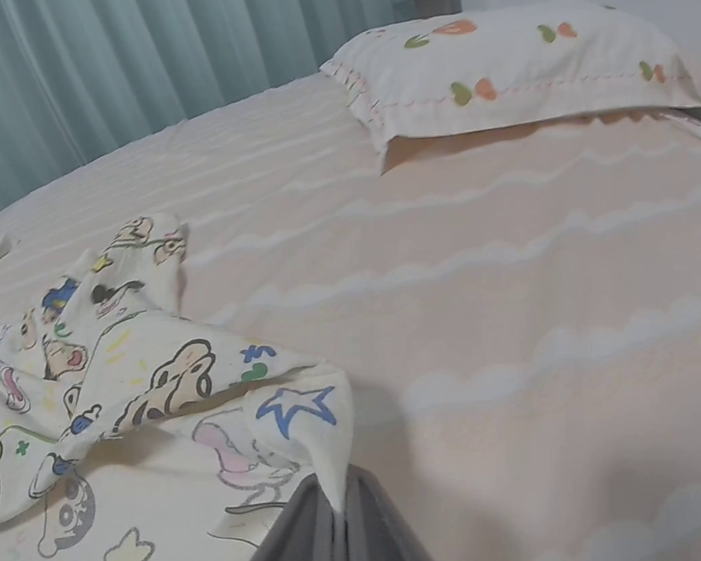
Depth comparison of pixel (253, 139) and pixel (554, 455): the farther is pixel (253, 139).
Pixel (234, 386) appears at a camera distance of ten centimetres.
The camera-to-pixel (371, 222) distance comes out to twenty-four centimetres.
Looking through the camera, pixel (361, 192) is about twenty-seven centimetres away.
